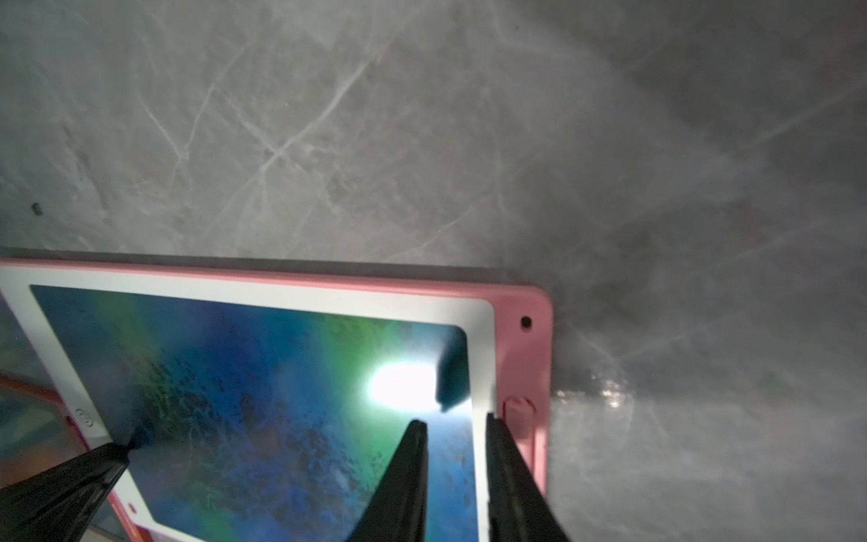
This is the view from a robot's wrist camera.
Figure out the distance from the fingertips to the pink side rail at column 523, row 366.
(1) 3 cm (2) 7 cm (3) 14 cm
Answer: (1) 3 cm
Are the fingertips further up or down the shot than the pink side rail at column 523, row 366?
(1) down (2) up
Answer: (1) down
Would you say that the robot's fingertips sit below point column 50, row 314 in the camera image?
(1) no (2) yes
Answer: (2) yes
